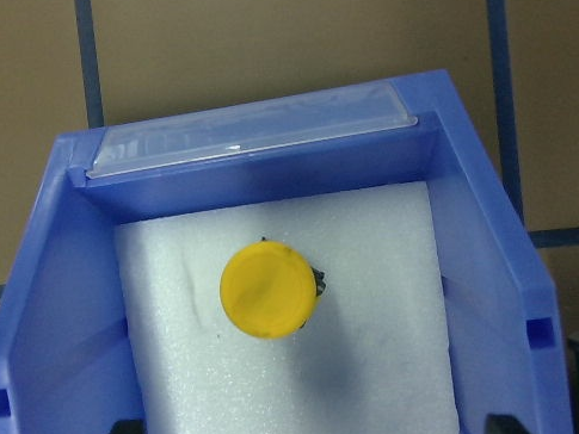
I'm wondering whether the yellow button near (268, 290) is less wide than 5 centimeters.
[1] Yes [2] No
1
